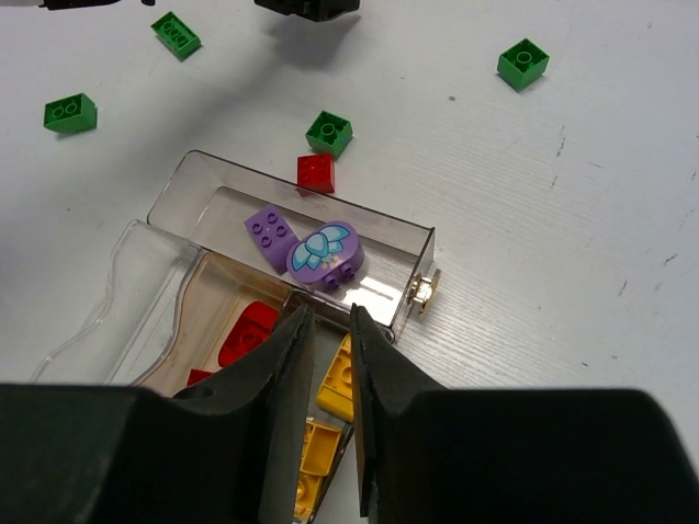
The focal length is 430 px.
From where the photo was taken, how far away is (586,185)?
1.200ft

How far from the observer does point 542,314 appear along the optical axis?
33.5cm

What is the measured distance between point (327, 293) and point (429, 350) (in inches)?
3.85

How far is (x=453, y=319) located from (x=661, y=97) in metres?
0.28

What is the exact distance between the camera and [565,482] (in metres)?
0.03

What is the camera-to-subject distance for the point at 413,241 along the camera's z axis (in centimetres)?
34.5

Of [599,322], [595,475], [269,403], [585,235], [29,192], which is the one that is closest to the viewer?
[595,475]

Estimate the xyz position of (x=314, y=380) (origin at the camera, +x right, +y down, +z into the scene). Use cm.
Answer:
(-2.8, 9.6, 34.6)

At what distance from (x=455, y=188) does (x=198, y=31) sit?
36.9 centimetres

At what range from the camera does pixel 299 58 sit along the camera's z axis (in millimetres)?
470

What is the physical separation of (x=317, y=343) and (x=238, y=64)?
33.1 centimetres

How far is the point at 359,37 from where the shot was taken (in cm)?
46.5

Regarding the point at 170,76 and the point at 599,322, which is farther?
the point at 170,76

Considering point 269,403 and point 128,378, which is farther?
point 128,378

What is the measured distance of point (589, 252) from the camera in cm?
34.6

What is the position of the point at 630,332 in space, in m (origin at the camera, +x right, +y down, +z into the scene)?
(0.212, 0.053, 0.319)

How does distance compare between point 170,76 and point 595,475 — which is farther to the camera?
point 170,76

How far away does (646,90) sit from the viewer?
38.7 centimetres

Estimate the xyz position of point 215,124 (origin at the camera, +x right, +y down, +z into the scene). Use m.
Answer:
(-0.142, -0.146, 0.458)

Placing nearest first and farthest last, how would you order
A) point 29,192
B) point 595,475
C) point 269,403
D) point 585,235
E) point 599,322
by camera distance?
point 595,475 → point 269,403 → point 599,322 → point 585,235 → point 29,192

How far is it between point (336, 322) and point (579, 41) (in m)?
0.36

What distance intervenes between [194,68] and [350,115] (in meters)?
0.20

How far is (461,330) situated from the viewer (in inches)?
13.45
